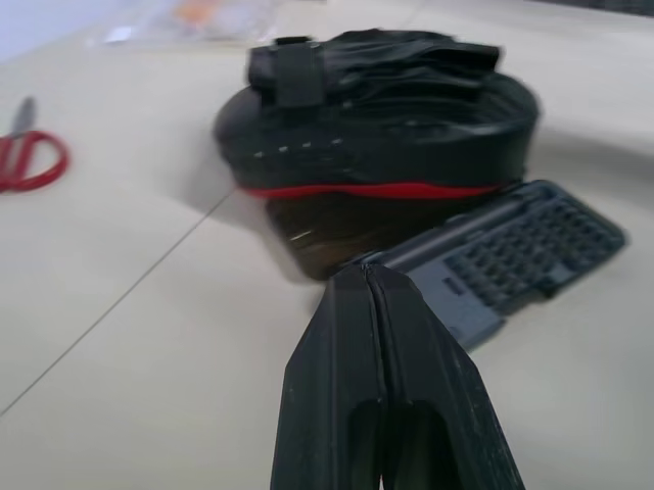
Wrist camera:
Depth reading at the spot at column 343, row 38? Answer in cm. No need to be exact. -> Roughly 30 cm
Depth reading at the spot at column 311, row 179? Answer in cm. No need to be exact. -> Roughly 26 cm
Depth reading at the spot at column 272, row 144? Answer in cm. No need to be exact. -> Roughly 25 cm
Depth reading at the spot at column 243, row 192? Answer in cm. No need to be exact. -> Roughly 31 cm
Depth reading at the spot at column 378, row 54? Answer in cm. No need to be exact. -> Roughly 26 cm
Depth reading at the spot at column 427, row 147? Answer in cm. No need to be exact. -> Roughly 24 cm
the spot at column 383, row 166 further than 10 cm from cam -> Yes
